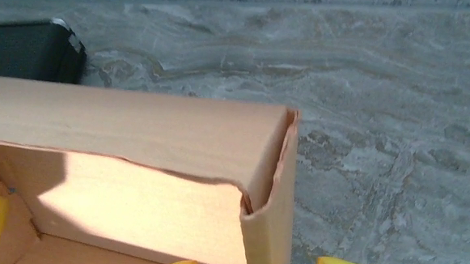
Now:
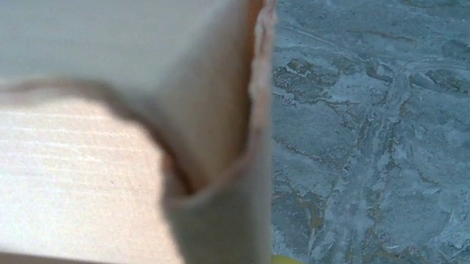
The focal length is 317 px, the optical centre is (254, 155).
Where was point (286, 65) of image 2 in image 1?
[307, 135]
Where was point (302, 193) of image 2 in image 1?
[311, 248]
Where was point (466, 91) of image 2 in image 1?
[464, 171]
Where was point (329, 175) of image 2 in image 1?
[336, 234]
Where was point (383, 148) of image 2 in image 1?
[385, 215]
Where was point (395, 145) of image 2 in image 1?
[396, 213]
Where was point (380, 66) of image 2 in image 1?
[388, 142]
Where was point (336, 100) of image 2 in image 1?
[347, 168]
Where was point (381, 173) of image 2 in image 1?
[382, 237]
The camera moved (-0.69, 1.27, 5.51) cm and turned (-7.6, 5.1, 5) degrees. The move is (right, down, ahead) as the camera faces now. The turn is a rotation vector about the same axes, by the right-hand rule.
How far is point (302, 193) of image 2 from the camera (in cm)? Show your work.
Same point in image 1: (311, 248)
Lens distortion: small
With the camera's turn undone = (311, 248) rotated by (7.6, -5.1, -5) degrees = (287, 199)
Shift in x = 287 - 302 = -15 px
Pixels from centre = 287 - 254 = 33 px
Depth = (focal length * move right - pixels from centre * move ahead) / shift = (317 * (-0.69) - 33 * 5.51) / (-15) = (-218.73 - 181.83) / (-15) = -400.56 / (-15) = 26.7 cm
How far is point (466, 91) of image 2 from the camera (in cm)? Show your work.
Same point in image 1: (464, 171)
Lens distortion: small
With the camera's turn undone = (464, 171) rotated by (7.6, -5.1, -5) degrees = (425, 113)
Shift in x = 425 - 466 = -41 px
Pixels from centre = 425 - 254 = 171 px
Depth = (focal length * move right - pixels from centre * move ahead) / shift = (317 * (-0.69) - 171 * 5.51) / (-41) = (-218.73 - 942.21) / (-41) = -1160.94 / (-41) = 28.3 cm
